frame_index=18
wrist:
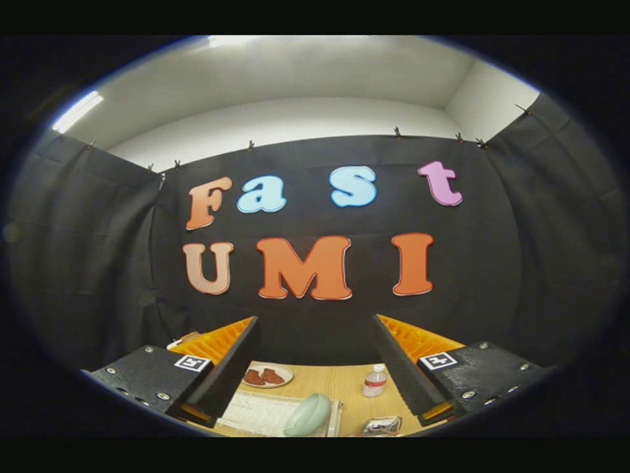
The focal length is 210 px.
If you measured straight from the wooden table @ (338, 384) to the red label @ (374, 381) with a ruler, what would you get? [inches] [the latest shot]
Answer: 6.8
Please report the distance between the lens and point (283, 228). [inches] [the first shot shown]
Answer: 31.8
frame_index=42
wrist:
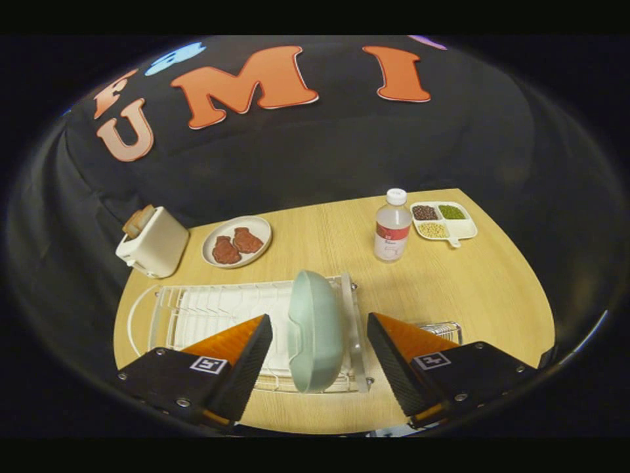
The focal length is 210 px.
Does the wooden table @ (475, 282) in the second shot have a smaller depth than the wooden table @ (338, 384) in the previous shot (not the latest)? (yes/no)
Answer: Yes.
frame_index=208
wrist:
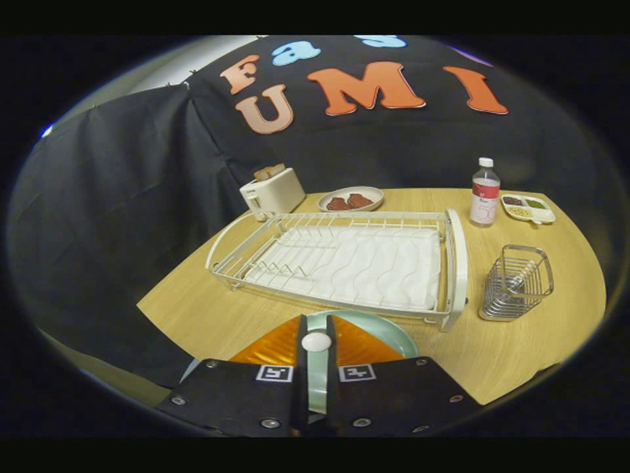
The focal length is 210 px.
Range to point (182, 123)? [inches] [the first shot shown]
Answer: 55.7
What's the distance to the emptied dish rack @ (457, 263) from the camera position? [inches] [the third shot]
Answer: 6.8
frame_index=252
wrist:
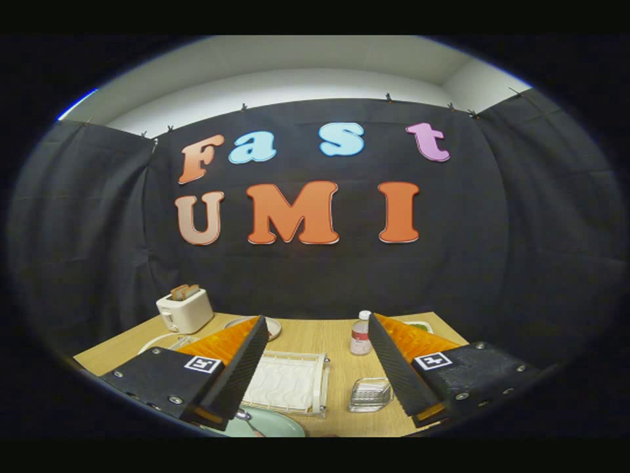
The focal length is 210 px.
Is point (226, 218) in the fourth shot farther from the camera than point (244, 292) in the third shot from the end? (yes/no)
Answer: Yes.
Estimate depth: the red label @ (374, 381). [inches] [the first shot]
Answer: 18.5
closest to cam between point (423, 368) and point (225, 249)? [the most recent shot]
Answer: point (423, 368)
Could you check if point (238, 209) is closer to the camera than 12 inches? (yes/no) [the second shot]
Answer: No.
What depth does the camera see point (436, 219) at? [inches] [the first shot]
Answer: 28.5
